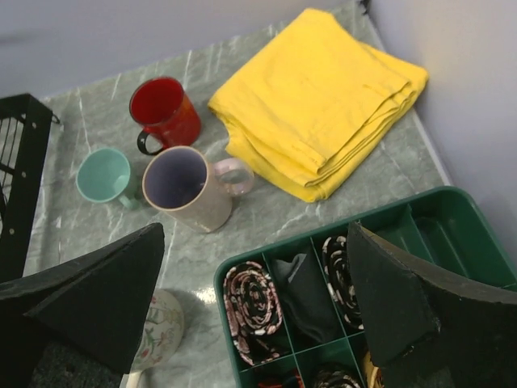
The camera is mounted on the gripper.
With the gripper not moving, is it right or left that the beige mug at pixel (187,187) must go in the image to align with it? right
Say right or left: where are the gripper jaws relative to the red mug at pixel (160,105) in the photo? right
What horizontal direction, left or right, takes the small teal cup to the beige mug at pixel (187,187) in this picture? right
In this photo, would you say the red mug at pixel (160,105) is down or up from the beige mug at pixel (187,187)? up
